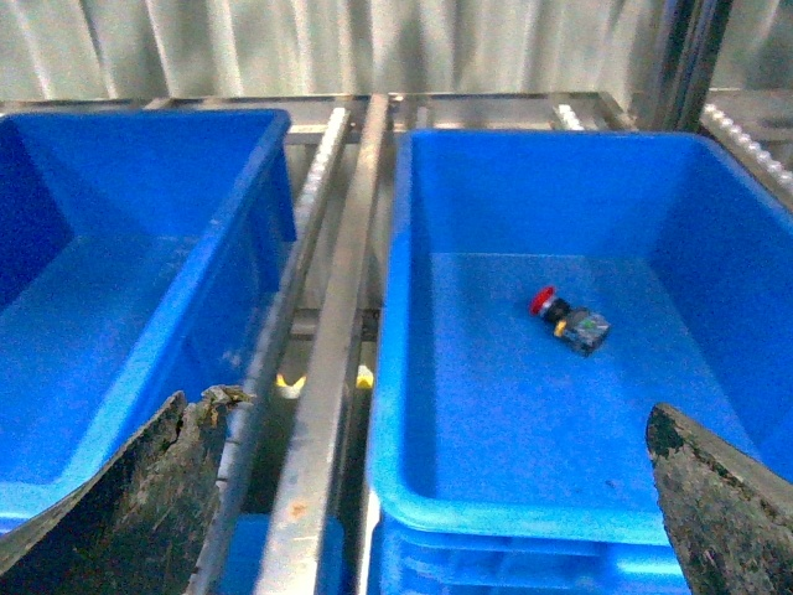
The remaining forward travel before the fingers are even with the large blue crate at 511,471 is 0.221 metres.
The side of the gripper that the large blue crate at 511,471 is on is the right.
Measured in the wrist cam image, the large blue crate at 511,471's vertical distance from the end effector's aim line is 0.270 metres down.
